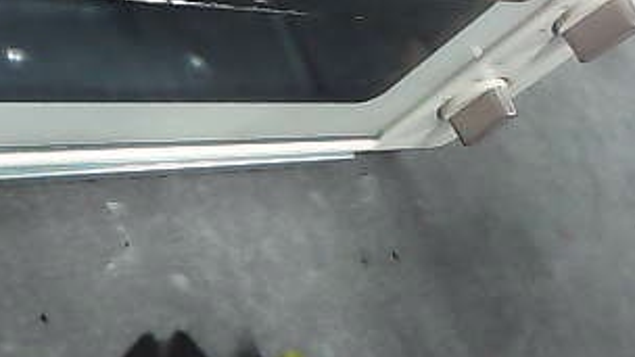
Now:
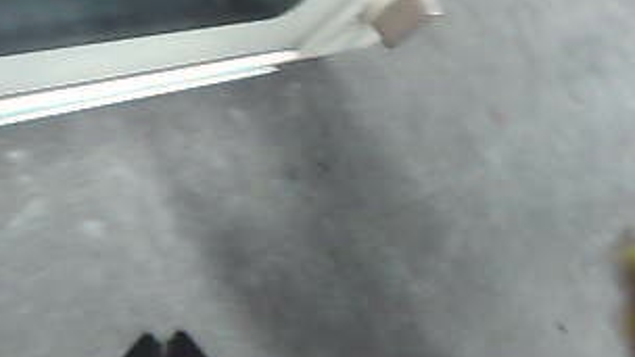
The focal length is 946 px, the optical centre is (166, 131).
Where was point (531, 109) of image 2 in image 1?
[596, 231]
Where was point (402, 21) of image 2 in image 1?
[479, 120]
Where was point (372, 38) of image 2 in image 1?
[450, 135]
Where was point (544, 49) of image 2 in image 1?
[609, 176]
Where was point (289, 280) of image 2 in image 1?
out of view
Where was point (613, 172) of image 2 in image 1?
out of view
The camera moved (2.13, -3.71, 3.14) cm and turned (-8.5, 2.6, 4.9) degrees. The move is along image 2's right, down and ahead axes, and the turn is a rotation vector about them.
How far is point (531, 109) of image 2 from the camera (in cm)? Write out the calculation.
Same point in image 1: (596, 231)
Lens distortion: small
Corrected for the turn = (596, 231) rotated by (8.5, -2.6, -4.9) degrees = (545, 55)
Shift in y = 55 - 109 = -54 px
Pixels from centre = 55 - 131 = -76 px
Depth = (focal length * move down - pixels from centre * move ahead) / shift = (946 * (-3.71) - (-76) * 3.14) / (-54) = (-3509.66 - (-238.64)) / (-54) = -3271.02 / (-54) = 60.6 cm
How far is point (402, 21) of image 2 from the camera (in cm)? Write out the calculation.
Same point in image 1: (479, 120)
Lens distortion: small
Corrected for the turn = (479, 120) rotated by (8.5, -2.6, -4.9) degrees = (428, -45)
Shift in y = -45 - 21 = -66 px
Pixels from centre = -45 - 131 = -176 px
Depth = (focal length * move down - pixels from centre * move ahead) / shift = (946 * (-3.71) - (-176) * 3.14) / (-66) = (-3509.66 - (-552.64)) / (-66) = -2957.02 / (-66) = 44.8 cm
